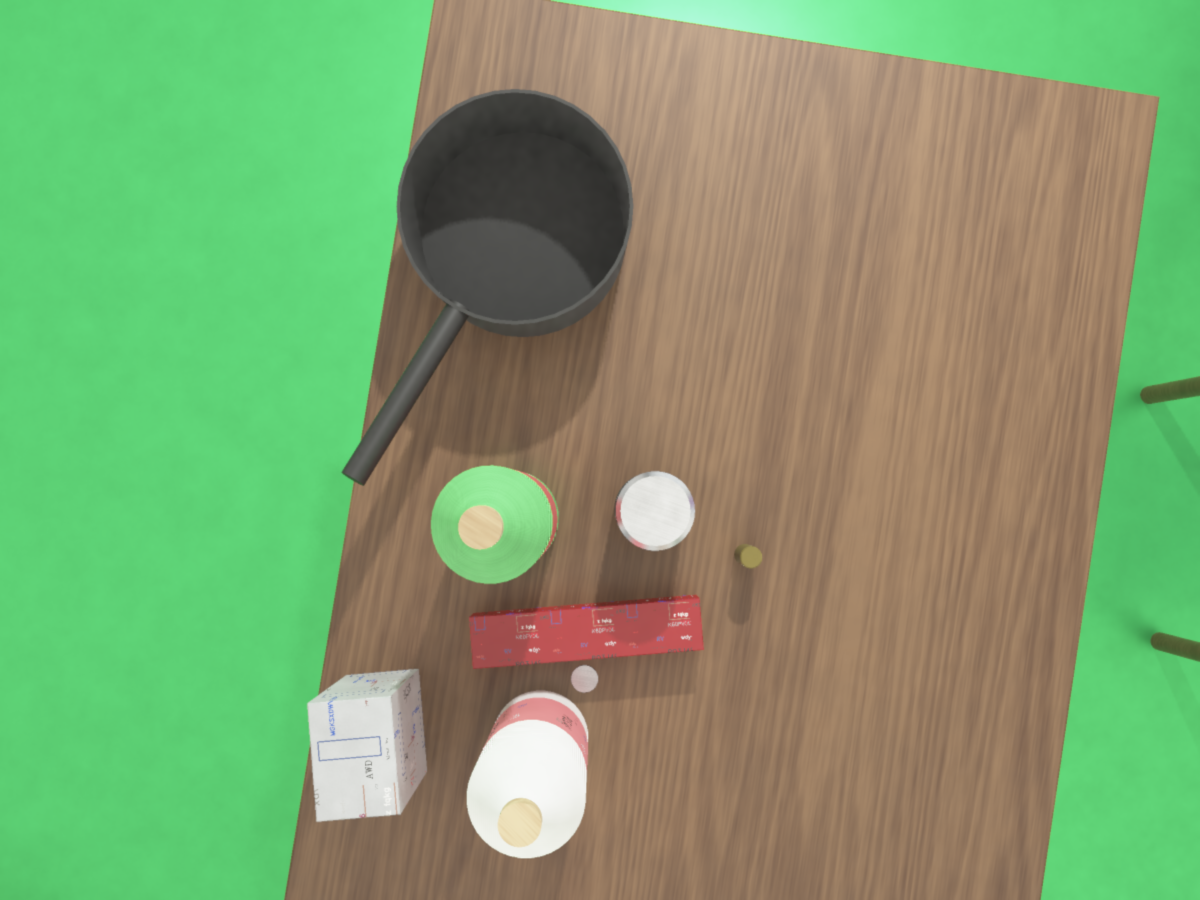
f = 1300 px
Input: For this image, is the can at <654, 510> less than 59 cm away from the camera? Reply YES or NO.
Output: NO
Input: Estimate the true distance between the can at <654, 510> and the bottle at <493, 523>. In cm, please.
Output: Around 22.3 cm
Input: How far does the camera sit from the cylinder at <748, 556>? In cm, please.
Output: Around 114.9 cm
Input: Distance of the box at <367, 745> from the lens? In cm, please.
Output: Around 103.6 cm
